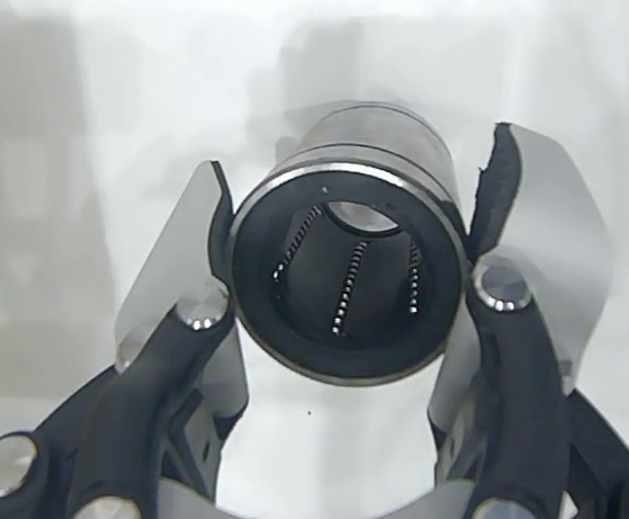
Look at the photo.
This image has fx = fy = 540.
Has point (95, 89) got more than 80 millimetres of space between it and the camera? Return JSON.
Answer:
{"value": true}
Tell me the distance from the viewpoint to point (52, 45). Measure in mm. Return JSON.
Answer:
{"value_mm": 171}
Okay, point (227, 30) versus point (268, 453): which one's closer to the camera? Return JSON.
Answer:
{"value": "point (227, 30)"}
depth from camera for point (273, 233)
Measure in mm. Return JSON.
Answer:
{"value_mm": 114}
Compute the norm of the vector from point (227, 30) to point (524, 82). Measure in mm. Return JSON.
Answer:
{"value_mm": 96}
